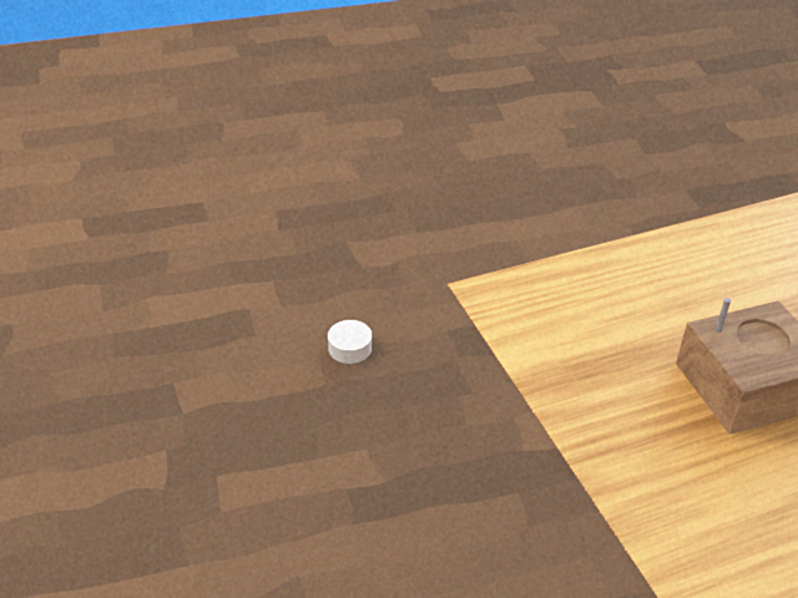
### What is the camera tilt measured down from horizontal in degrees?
42°.

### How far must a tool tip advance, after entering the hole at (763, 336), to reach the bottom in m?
0.003m.

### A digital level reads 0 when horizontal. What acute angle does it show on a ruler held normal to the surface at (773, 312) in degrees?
90°.

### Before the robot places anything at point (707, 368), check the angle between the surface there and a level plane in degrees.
90°.

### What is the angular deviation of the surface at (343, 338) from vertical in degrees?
90°.

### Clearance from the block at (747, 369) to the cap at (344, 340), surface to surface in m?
0.197m.

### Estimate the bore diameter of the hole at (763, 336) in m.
0.032m.

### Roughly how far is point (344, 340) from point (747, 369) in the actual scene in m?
0.247m.

